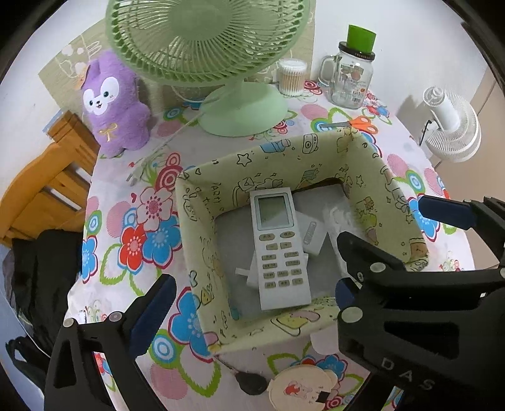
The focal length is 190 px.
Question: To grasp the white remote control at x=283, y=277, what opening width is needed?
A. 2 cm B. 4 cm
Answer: B.

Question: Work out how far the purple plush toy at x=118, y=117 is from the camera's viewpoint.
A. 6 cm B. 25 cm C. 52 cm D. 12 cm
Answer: B.

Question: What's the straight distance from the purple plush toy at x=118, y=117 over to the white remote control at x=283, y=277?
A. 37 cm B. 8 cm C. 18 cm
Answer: A.

